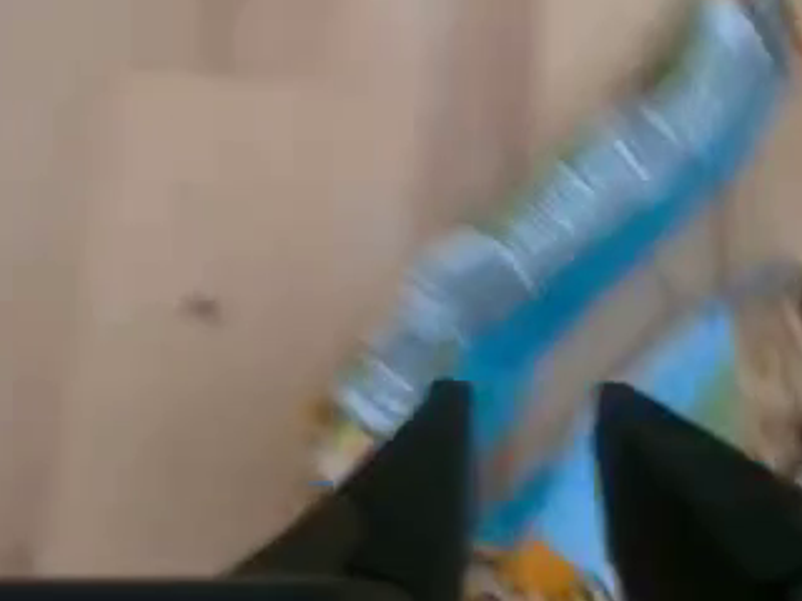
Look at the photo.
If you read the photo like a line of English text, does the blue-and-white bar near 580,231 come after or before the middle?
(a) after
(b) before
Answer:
(a) after
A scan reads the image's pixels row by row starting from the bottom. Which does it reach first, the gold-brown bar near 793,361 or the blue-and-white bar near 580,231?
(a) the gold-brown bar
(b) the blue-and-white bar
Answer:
(a) the gold-brown bar
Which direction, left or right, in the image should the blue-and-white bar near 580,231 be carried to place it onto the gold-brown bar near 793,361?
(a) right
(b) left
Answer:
(a) right
